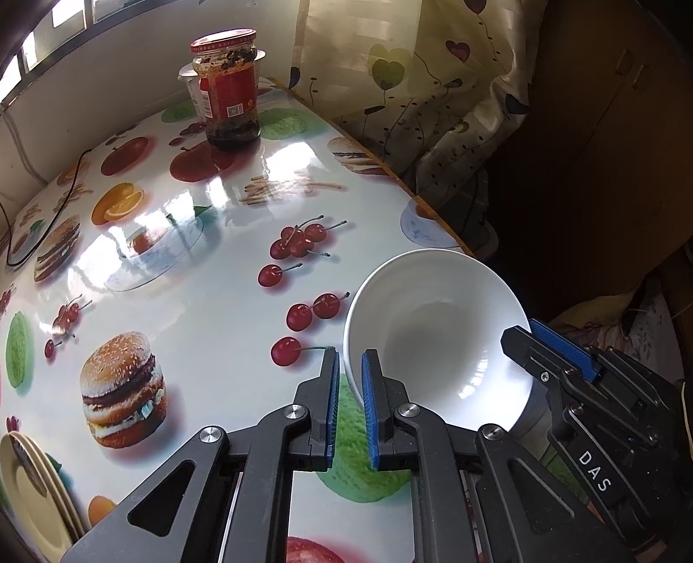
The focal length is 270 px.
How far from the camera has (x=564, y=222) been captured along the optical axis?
599 mm

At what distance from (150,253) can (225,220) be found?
2.92 inches

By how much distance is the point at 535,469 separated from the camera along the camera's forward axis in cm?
4.5

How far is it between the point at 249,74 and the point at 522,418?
1.287ft

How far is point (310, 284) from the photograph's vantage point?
7.66 inches

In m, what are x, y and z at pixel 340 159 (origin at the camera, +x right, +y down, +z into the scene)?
(-0.006, -0.128, 0.264)

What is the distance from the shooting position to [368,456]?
0.144 m

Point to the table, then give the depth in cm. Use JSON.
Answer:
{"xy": [207, 302], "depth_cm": 17.9}

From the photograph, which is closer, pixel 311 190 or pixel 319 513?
pixel 319 513

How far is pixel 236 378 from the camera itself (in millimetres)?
157

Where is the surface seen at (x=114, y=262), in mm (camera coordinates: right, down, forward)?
(-213, -20, 181)

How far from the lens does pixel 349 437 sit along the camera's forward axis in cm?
14.9

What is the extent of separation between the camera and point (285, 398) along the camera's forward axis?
6.15 inches

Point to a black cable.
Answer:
[53,222]

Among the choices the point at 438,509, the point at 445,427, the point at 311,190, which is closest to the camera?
the point at 438,509

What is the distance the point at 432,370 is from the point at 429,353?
0.011 metres

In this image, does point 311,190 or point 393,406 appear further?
point 311,190

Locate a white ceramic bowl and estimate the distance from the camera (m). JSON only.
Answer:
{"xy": [437, 337], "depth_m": 0.158}

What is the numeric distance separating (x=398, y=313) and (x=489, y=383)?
0.237 feet

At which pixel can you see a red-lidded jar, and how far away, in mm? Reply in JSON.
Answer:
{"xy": [229, 89], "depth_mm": 196}

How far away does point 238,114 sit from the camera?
22.6 centimetres
